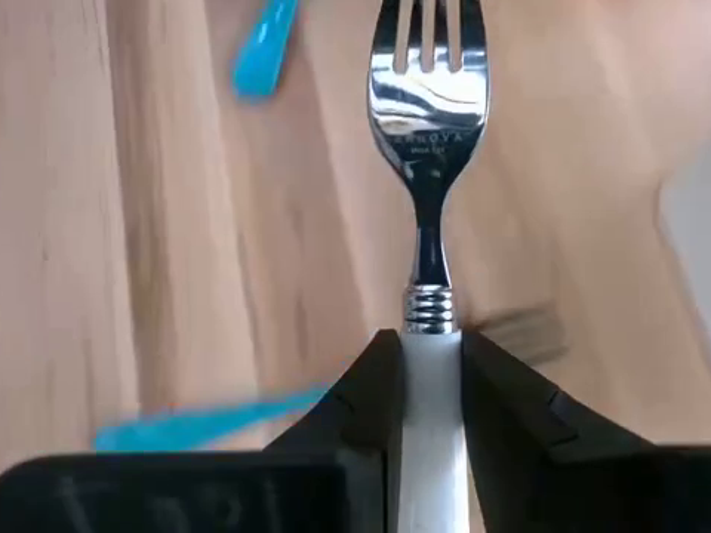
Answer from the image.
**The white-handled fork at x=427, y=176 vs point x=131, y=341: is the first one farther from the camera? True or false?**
False

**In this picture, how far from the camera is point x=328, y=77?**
21.7 cm

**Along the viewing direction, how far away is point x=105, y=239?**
20.0 cm

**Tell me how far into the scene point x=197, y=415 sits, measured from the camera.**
18.1 cm

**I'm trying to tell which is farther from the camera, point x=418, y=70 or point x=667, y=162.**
Point x=667, y=162

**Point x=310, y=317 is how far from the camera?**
19.0 cm

